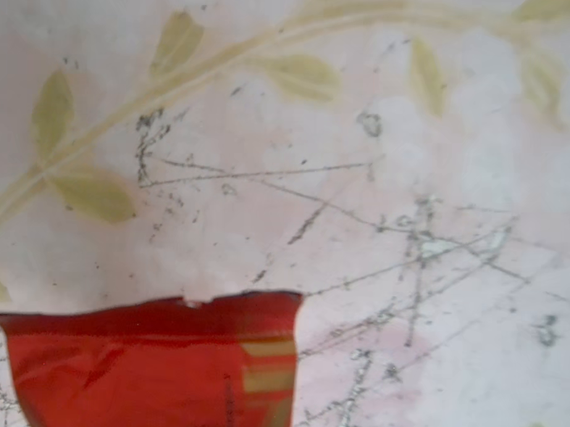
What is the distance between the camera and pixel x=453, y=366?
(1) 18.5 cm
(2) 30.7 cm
1

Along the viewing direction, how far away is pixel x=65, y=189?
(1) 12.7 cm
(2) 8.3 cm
1

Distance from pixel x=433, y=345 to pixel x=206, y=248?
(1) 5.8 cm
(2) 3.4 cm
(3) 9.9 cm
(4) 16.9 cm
3

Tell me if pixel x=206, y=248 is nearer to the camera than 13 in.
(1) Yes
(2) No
1

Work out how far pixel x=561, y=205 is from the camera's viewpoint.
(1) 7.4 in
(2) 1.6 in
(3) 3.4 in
1

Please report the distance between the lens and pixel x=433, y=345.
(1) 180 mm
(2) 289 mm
1

